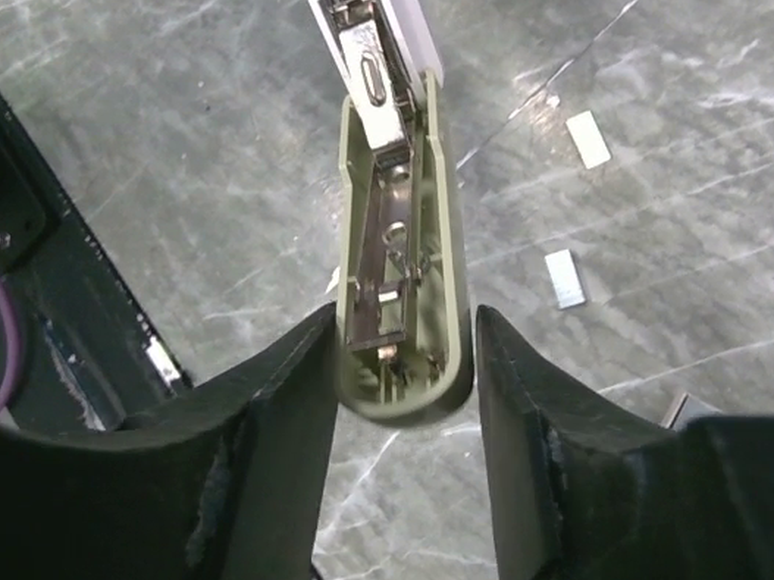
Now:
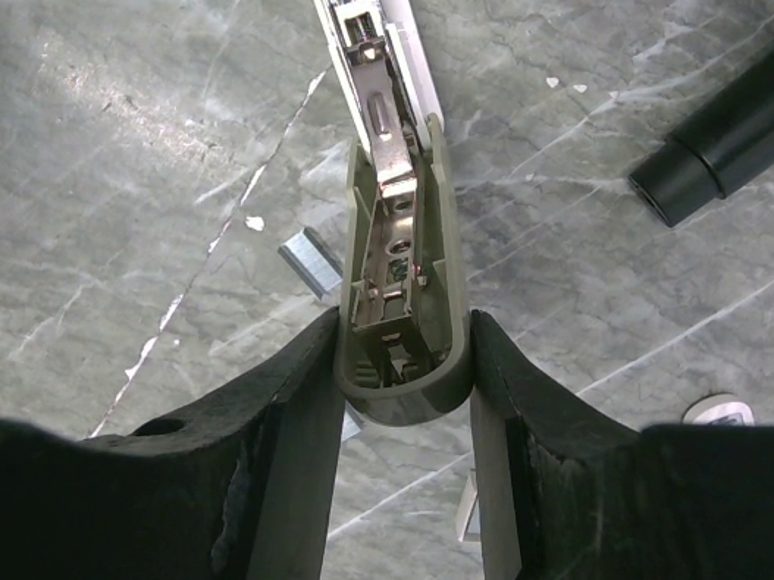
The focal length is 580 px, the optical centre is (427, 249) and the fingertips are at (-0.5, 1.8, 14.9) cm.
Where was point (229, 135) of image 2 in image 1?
[555, 34]
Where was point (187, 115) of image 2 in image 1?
[531, 17]
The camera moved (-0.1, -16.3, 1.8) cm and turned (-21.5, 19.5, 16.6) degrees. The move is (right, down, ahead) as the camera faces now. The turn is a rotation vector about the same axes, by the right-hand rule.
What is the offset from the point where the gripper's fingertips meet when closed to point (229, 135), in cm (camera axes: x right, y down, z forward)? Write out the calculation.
Match in image 1: (555, 34)
Lens distortion: small
Without the rotation = (555, 34) rotated by (21.5, -19.5, -16.6) degrees = (240, -276)
Parallax in y = -276 − 135 = -411 px
Pixels from centre = -276 − 249 = -525 px
Depth = (focal length × move down − pixels from centre × move ahead) ÷ parallax = (580 × (-16.3) − (-525) × 1.8) ÷ (-411) = (-9454 − (-945)) ÷ (-411) = -8509 ÷ (-411) = 20.7 cm
Right of the camera = (x − centre x) × depth ÷ focal length = (229 − 427) × 20.7 ÷ 580 = -7.1 cm
Down from the camera = (y − centre y) × depth ÷ focal length = (135 − 249) × 20.7 ÷ 580 = -4.1 cm
Offset = (right, down, depth) − fingertips = (-7.1, -4.1, 20.7) − (-0.5, 1.8, 14.9) = (-6.6, -5.9, 5.8) cm
If I closed now, would that point be between the fingertips? no
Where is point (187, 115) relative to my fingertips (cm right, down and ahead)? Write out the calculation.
Match in image 1: (531, 17)
Lens distortion: small
Without the rotation = (531, 17) rotated by (21.5, -19.5, -16.6) degrees = (201, -301)
Parallax in y = -301 − 115 = -416 px
Pixels from centre = -301 − 249 = -550 px
Depth = (focal length × move down − pixels from centre × move ahead) ÷ parallax = (580 × (-16.3) − (-550) × 1.8) ÷ (-416) = (-9454 − (-990)) ÷ (-416) = -8464 ÷ (-416) = 20.3 cm
Right of the camera = (x − centre x) × depth ÷ focal length = (187 − 427) × 20.3 ÷ 580 = -8.4 cm
Down from the camera = (y − centre y) × depth ÷ focal length = (115 − 249) × 20.3 ÷ 580 = -4.7 cm
Offset = (right, down, depth) − fingertips = (-8.4, -4.7, 20.3) − (-0.5, 1.8, 14.9) = (-7.9, -6.5, 5.4) cm
If I closed now, would that point be between the fingertips? no
